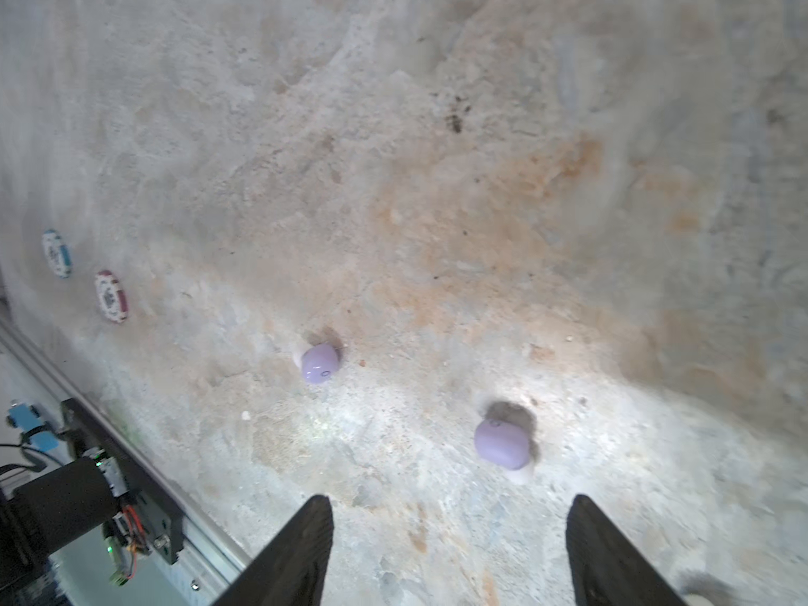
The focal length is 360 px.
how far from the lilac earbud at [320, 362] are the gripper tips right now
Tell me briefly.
Something like 10.3 centimetres.
